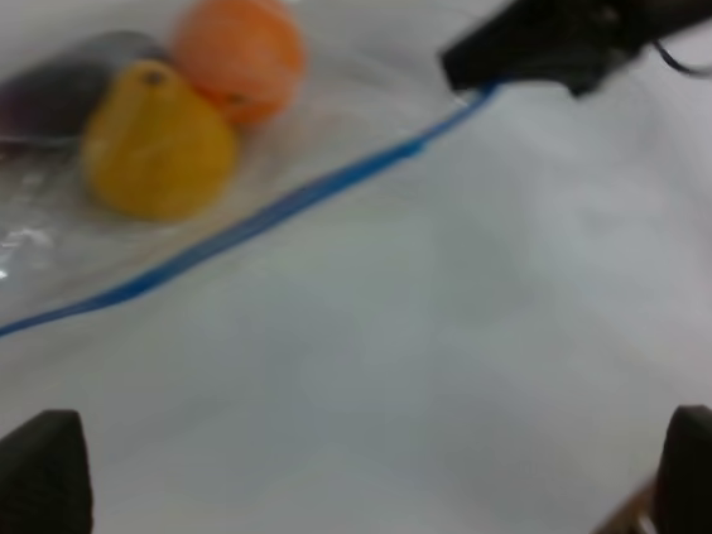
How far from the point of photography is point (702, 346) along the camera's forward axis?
435 millimetres

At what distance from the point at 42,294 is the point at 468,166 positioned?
9.96 inches

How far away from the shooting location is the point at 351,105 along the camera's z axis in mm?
474

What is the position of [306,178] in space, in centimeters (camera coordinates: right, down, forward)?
(-2.9, -5.1, 43.9)

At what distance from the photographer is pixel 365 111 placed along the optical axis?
47.4 cm

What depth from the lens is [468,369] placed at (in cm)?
39.7

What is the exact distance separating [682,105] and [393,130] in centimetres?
21.2

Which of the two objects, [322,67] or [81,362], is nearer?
[81,362]

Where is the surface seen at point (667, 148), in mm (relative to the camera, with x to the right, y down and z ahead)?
(204, -78, 511)

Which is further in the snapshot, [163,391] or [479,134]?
[479,134]

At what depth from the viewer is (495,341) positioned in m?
0.410

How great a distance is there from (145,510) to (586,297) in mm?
260

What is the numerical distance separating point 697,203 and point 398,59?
21.0 centimetres

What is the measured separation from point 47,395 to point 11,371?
0.064ft

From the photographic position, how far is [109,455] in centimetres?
33.4

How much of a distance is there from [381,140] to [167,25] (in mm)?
147

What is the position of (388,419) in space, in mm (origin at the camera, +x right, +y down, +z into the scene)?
(15, 73, 369)

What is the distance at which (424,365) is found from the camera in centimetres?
39.0

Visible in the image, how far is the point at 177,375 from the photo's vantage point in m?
0.358

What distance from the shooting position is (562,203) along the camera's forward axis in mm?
469
